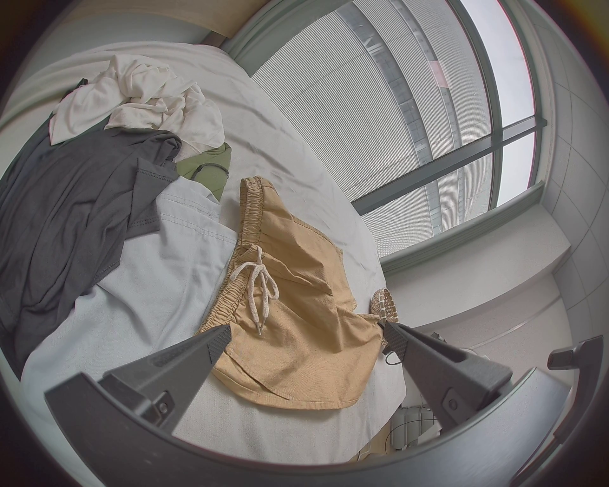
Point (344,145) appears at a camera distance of 108.8 cm.
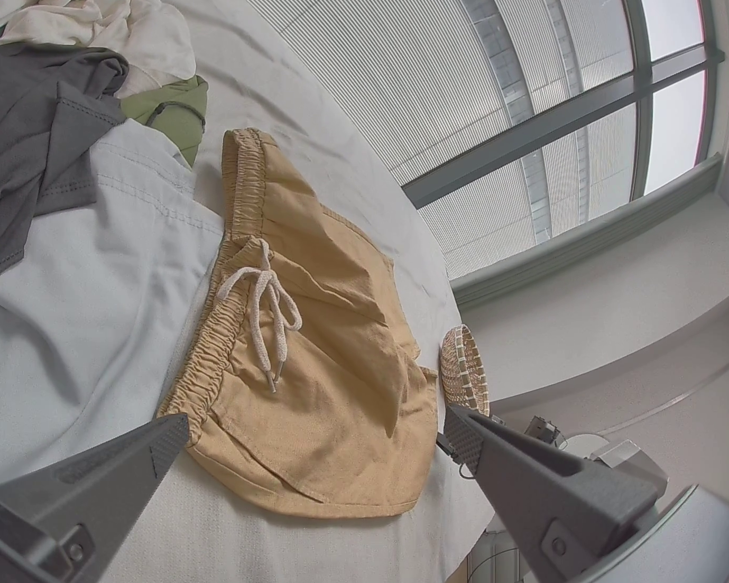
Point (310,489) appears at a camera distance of 22.1 cm.
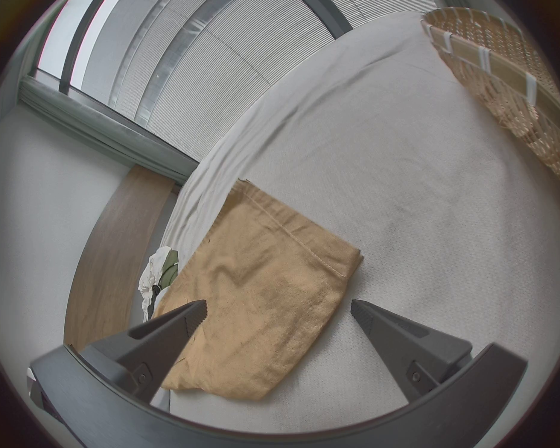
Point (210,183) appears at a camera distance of 47.6 cm.
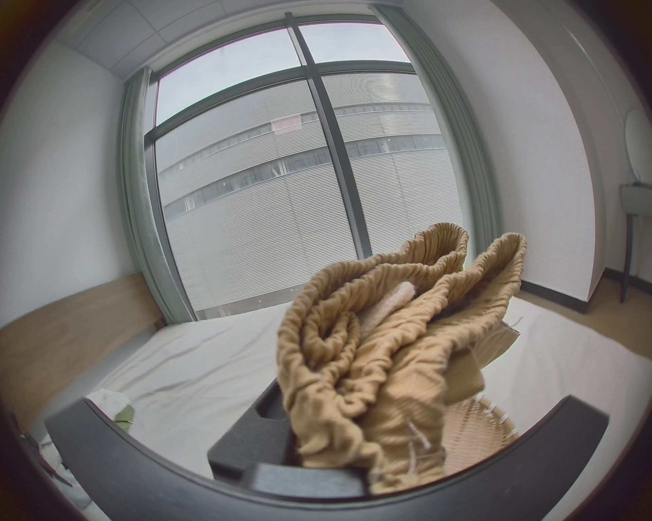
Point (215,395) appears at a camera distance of 39.4 cm.
